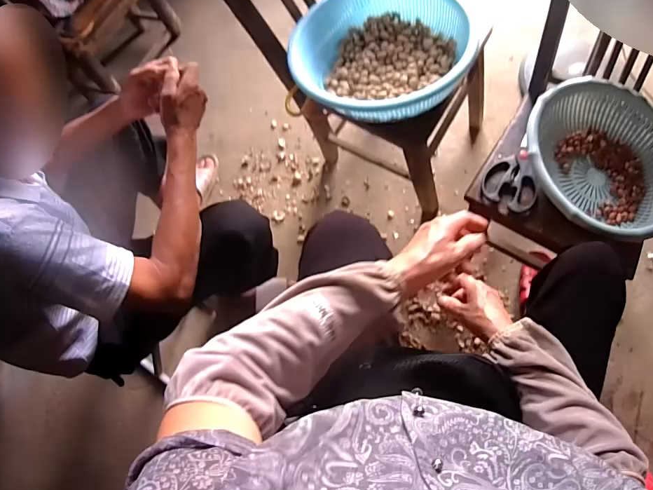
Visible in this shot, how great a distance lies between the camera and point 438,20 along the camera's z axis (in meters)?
0.740

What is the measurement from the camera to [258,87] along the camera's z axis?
1.288 m

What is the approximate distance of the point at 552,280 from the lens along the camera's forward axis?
1.673 ft

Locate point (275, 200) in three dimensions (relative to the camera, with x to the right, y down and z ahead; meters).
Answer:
(-0.136, -0.119, 1.150)

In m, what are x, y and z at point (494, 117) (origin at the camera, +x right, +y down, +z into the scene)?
(0.444, -0.342, 1.057)

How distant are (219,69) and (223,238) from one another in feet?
2.936

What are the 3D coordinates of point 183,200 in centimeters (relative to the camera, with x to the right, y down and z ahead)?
(-21.9, -6.7, 63.7)

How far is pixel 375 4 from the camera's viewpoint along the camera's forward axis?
31.10 inches

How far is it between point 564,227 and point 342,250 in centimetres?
35.1

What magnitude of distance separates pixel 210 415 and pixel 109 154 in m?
0.719

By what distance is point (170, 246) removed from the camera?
1.990 ft

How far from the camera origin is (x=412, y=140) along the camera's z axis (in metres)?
0.776

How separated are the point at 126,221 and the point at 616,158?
0.995 meters

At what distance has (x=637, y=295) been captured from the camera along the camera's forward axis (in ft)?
2.762

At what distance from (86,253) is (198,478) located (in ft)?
1.250

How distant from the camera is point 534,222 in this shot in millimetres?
638

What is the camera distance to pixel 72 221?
63.1cm
